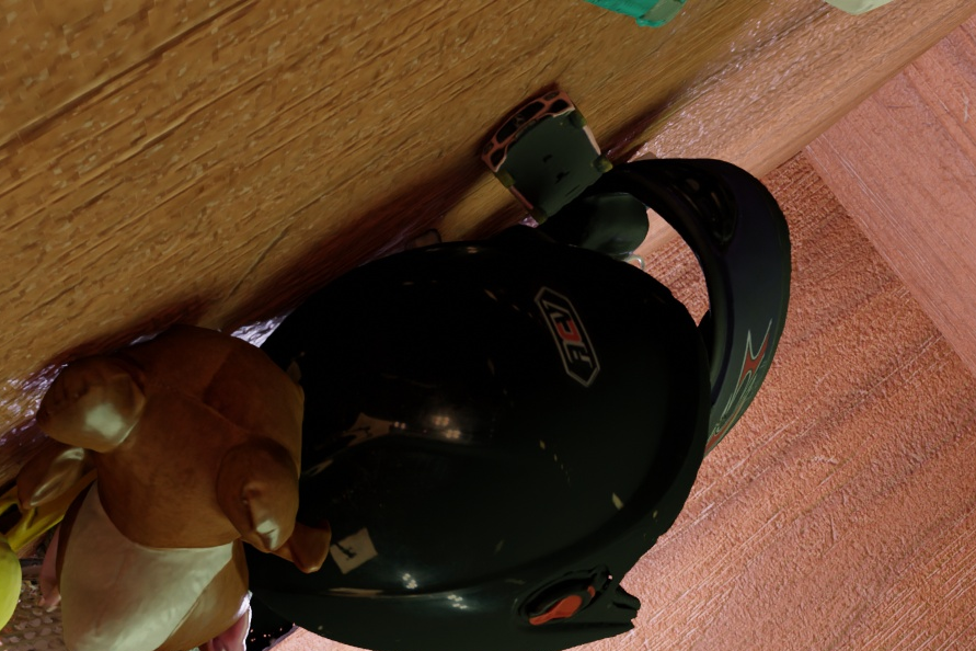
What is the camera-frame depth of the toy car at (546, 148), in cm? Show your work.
Edge pixels: (510, 113), (577, 197)
True size across the view: about 5.8 cm
Size in the image = sqrt((577 - 510)^2 + (197 - 113)^2) = 107 px
Focal length: about 1010 px
Depth = focal length * true size / size in the image = 1010 * 5.8 / 107 = 54.7 cm
